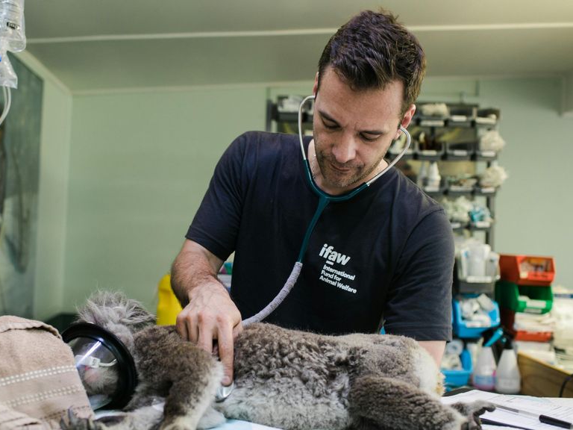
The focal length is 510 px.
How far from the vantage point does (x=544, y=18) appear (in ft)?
11.4

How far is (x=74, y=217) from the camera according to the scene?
186 inches

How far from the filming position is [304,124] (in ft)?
13.0

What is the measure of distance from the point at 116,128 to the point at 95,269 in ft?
4.45

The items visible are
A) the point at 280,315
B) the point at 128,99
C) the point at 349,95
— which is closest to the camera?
the point at 349,95

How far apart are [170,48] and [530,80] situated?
3.28 metres

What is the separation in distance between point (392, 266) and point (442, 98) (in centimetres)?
386

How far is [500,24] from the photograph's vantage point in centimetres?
359

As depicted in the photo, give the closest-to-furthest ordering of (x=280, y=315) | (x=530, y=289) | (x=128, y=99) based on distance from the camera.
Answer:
(x=280, y=315), (x=530, y=289), (x=128, y=99)

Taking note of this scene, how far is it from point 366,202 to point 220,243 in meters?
0.43

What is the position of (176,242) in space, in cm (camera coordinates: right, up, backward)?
(-104, -26, -475)

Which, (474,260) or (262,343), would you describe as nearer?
(262,343)

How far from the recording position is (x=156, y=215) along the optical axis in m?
4.77

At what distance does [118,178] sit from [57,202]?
595 millimetres

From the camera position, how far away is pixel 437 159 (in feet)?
12.9

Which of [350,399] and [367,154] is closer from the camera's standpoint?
[350,399]

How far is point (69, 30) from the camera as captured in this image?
3.27 metres

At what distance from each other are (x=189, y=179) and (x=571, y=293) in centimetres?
329

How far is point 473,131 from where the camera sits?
13.7 feet

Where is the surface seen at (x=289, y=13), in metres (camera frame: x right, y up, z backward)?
(0.02, 1.30, -3.31)

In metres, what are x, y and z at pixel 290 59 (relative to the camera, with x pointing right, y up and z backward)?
(0.03, 1.25, -4.12)

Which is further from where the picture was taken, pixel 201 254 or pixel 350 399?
pixel 201 254

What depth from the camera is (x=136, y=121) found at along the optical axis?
15.5ft
